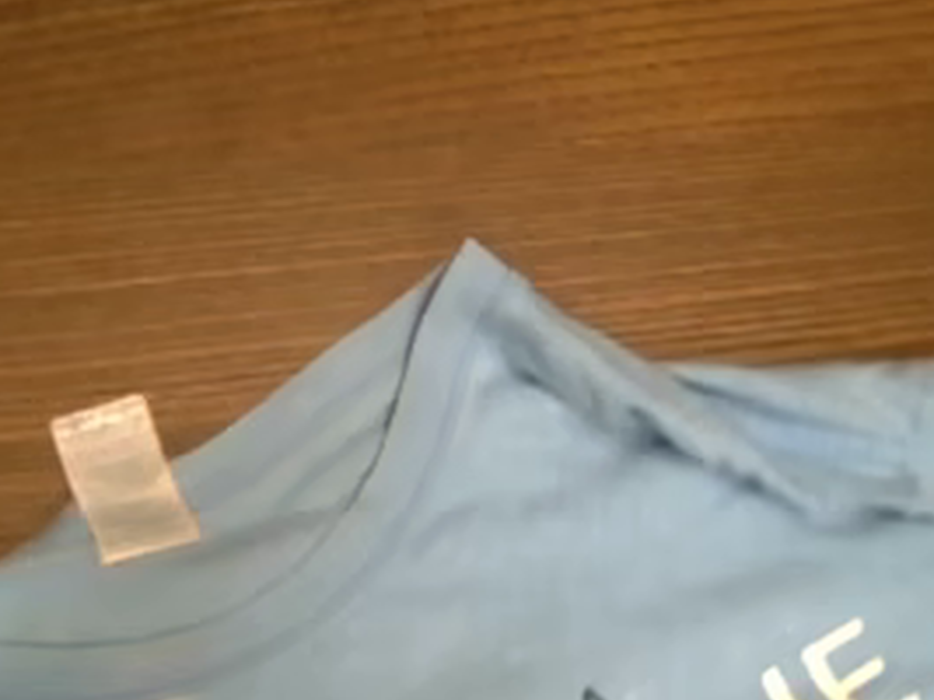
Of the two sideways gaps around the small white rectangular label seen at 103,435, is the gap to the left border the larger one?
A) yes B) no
B
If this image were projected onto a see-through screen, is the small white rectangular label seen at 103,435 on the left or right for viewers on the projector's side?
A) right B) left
B
